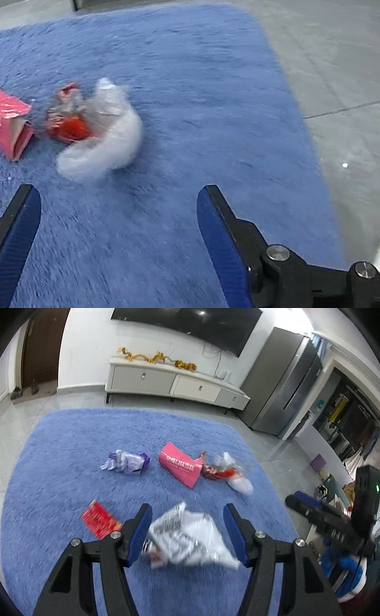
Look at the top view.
between the surface at (37, 186) and the surface at (328, 291) which is further from camera
[a] the surface at (328, 291)
[b] the surface at (37, 186)
[b]
How far apart are the surface at (84, 209) and the surface at (255, 31) in real space, point to point?
[a] 26.3 centimeters
[b] 40.1 centimeters
[c] 61.1 centimeters
[a]
How far is the surface at (36, 246) from where the picture was taken?
[a] 19.7 centimeters
[b] 12.1 centimeters
[a]
